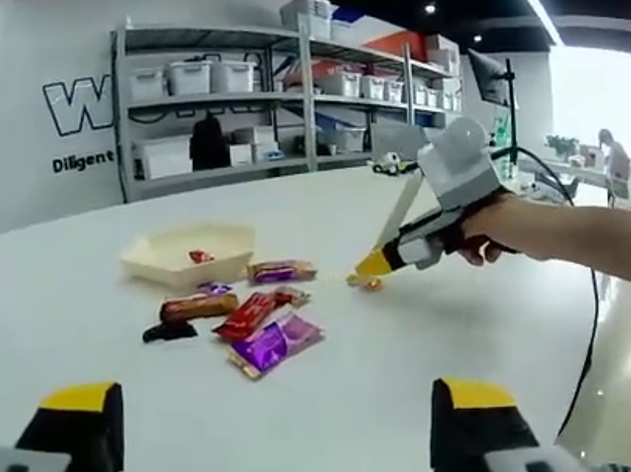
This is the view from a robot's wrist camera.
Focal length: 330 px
Work out how far point column 42, row 258 is from the camera's viewpoint. -> 49.0 cm.
Nearer to camera: point column 10, row 280, or point column 358, row 70? -> Point column 10, row 280.
Measure how far point column 190, row 463 and point column 42, row 258 are from each other. -> 58.5 cm.
Now find how far point column 532, row 356 is from point column 358, row 70. -> 390.1 cm.
